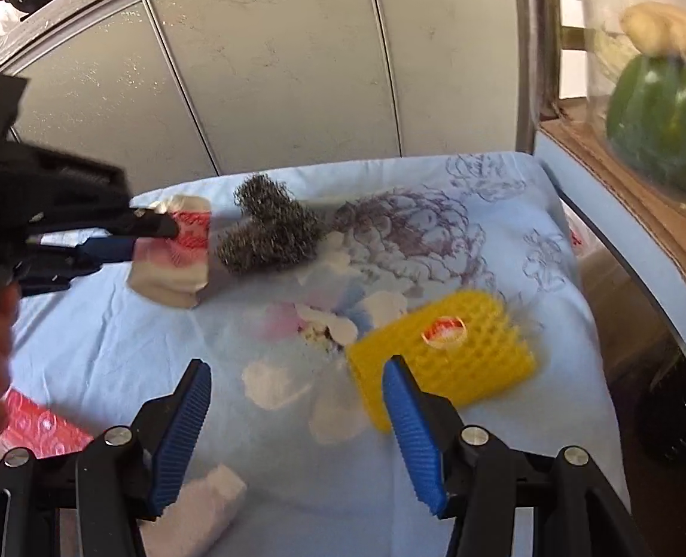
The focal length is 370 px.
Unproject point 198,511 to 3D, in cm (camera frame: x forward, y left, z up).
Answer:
(12.7, 5.9, -10.3)

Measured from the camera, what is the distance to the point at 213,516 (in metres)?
0.126

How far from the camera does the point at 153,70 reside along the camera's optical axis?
20.88 inches

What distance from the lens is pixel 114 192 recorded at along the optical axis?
14.8cm

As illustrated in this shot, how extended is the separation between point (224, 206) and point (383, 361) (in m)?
0.190

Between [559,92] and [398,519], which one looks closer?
[398,519]

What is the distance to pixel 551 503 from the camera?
61 millimetres

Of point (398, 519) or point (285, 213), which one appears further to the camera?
point (285, 213)

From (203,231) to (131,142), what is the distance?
55.9cm

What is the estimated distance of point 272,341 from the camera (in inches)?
7.93

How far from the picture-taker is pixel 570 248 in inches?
7.84

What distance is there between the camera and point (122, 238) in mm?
207

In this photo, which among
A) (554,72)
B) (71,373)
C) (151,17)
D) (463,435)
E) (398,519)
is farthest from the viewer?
(151,17)

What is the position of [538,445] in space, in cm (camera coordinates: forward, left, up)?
(13.5, -8.9, -7.3)

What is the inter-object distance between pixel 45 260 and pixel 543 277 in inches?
11.50

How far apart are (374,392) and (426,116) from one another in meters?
0.724

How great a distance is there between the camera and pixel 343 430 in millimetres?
162
